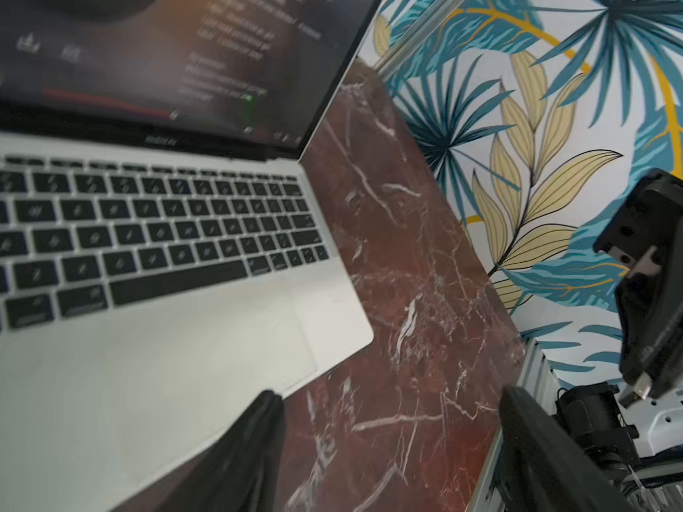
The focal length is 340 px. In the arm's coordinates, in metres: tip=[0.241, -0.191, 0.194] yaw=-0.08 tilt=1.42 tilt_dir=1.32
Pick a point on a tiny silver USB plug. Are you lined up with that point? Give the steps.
Tiny silver USB plug: pixel (636, 387)
Spot straight below the gripper: (139, 509)
Error right in the image ≈ 0.102 m
Error up in the image ≈ 0.023 m
Image right, in the arm's axes = (cos(yaw), sin(yaw)) = (cos(-0.08), sin(-0.08)) = (0.997, -0.080)
Image up, in the arm's axes = (-sin(yaw), cos(yaw)) = (0.080, 0.997)
Move = error right · image right + error up · image up = 0.102 · (0.997, -0.080) + 0.023 · (0.080, 0.997) = (0.104, 0.015) m
Target = tip + move = (0.241, -0.191) + (0.104, 0.015) = (0.345, -0.176) m
Distance to move = √(0.104² + 0.015²) = 0.105 m
Lined up (within 0.02 m)? 0.105 ≥ 0.02, so no
